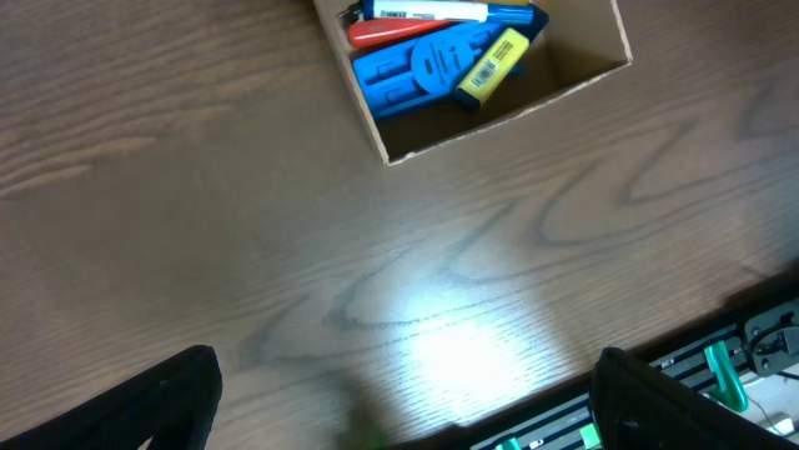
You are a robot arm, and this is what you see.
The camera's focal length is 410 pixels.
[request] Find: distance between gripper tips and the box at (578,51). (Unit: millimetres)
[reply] 333 millimeters.
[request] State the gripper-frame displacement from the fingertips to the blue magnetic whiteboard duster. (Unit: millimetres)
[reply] 5 millimeters right, 36 millimeters up and 292 millimeters forward.
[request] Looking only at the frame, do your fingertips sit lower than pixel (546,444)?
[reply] No.
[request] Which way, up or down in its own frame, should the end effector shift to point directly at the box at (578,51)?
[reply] Up.
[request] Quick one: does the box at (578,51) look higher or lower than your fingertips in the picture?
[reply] Higher.
